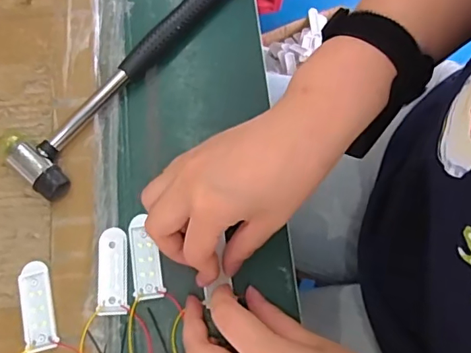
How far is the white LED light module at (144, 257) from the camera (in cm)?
34.6
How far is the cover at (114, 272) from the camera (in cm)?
34.3
